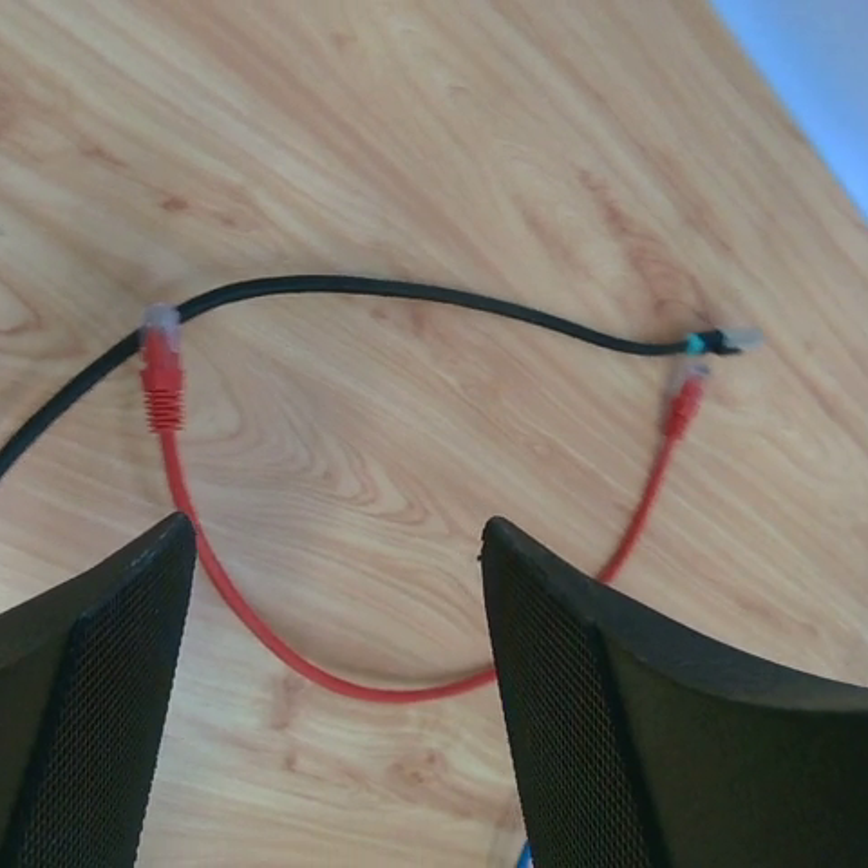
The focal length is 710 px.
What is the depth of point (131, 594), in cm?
10.6
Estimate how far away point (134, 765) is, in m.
0.108
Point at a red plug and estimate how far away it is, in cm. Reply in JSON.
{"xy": [161, 375], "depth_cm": 25.0}
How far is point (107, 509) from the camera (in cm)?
26.5
